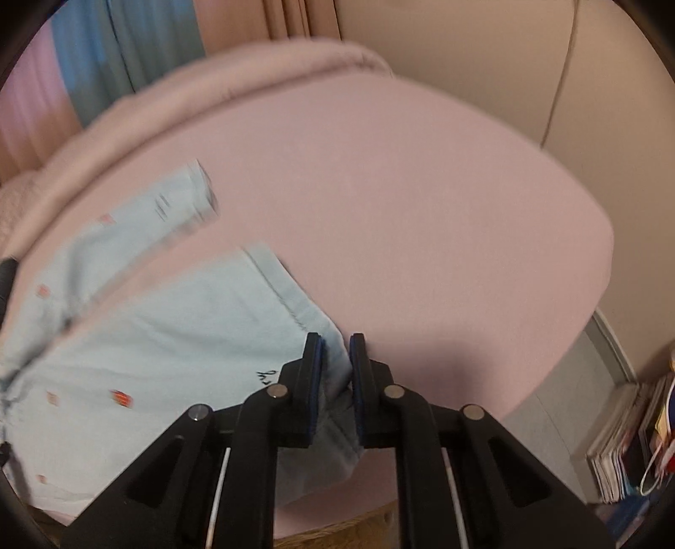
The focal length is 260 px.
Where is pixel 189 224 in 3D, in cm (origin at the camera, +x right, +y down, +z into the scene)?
(-14.2, -4.9, 21.3)

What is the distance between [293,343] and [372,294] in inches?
2.20

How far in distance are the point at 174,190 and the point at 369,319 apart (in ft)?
0.895

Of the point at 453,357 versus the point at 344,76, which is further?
the point at 344,76

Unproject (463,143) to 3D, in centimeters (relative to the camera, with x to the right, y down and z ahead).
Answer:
(15.5, -16.5, 26.2)

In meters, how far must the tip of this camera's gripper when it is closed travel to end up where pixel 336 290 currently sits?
0.042

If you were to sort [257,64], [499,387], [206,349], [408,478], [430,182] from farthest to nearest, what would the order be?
[257,64] > [430,182] > [206,349] > [499,387] > [408,478]

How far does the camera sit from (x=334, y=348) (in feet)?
0.446

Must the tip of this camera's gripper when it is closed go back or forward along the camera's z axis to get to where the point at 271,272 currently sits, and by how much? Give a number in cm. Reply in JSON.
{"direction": "forward", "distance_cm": 4.1}

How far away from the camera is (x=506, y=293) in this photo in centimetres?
14.9

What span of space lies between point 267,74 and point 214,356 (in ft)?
2.046

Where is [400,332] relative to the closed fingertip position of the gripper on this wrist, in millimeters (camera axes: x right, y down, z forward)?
(34, -5, 13)

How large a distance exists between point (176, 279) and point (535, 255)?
0.287 metres

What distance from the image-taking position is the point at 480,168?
230 millimetres

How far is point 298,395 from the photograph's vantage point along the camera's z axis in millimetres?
77

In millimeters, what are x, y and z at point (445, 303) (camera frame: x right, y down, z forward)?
(66, 17, 150)

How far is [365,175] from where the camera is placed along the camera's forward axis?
22.7 cm

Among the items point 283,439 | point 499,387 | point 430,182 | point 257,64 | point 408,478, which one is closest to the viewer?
point 408,478

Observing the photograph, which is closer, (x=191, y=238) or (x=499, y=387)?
(x=499, y=387)

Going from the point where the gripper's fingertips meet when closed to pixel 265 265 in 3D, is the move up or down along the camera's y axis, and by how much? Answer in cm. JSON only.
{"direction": "up", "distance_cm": 4.4}

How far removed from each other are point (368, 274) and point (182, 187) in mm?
247

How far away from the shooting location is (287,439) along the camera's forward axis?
0.064 m

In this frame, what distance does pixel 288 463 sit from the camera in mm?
101

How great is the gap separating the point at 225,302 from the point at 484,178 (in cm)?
26.0

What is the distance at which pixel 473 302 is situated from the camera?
148 mm

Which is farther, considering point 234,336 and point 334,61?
point 334,61

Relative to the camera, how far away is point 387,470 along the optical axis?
4.06 inches
